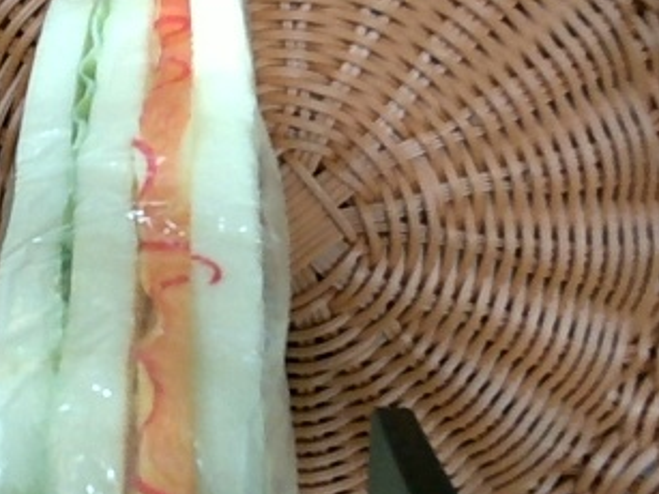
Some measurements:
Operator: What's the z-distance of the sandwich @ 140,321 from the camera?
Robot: Roughly 144 mm
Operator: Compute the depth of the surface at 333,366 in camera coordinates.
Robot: Roughly 240 mm
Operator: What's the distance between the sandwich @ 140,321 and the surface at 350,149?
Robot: Roughly 100 mm
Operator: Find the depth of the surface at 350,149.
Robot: Roughly 228 mm
